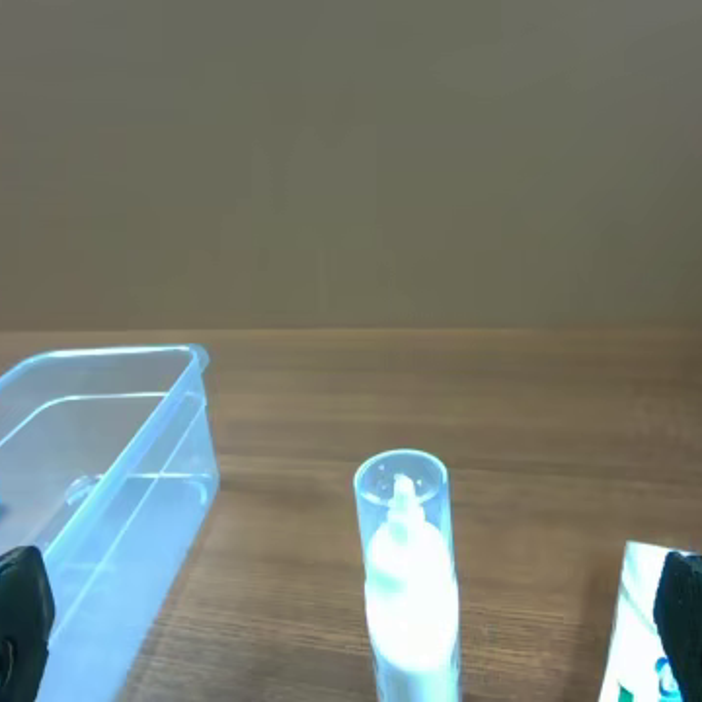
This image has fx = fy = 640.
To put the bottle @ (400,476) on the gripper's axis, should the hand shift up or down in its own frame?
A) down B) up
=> A) down
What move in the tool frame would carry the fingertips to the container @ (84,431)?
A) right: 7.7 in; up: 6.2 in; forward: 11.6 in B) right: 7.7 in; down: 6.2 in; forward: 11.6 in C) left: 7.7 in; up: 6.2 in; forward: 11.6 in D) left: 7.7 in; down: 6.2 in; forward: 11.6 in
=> D) left: 7.7 in; down: 6.2 in; forward: 11.6 in
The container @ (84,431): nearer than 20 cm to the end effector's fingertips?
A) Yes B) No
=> B) No
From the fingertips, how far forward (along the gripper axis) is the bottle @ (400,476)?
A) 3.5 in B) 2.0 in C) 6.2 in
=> A) 3.5 in
